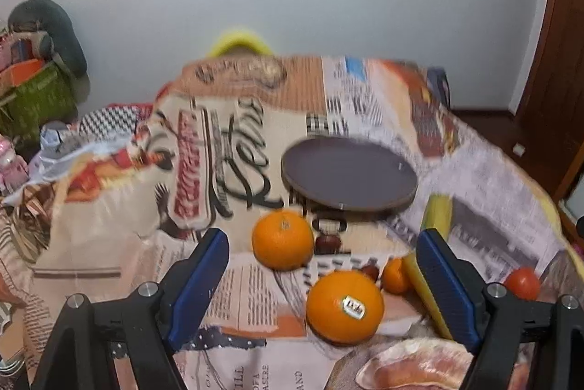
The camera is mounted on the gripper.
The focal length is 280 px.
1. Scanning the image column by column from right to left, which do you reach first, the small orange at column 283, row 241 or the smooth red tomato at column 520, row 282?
the smooth red tomato
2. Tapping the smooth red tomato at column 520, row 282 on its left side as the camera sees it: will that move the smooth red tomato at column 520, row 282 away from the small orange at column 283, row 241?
yes
